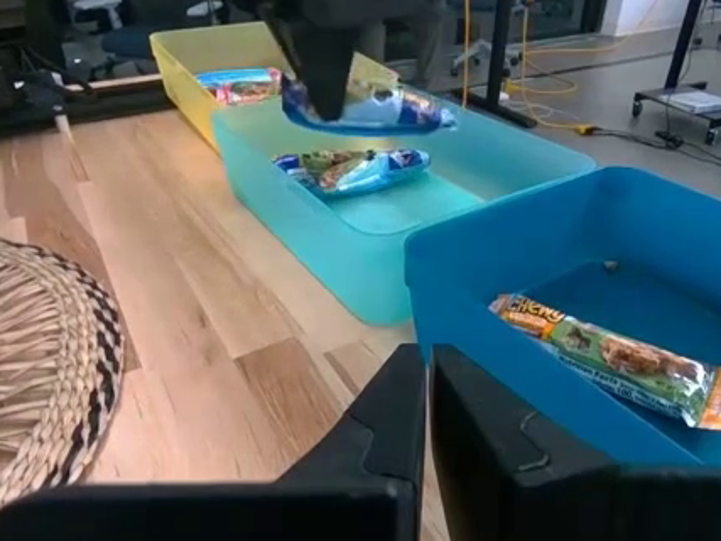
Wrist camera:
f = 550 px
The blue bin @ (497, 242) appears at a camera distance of 0.318 m.
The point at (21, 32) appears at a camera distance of 0.593 m.
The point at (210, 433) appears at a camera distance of 0.257 m.
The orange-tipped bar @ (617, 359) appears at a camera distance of 0.269 m.
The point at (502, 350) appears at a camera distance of 0.238 m.
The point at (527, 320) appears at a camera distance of 0.301 m.
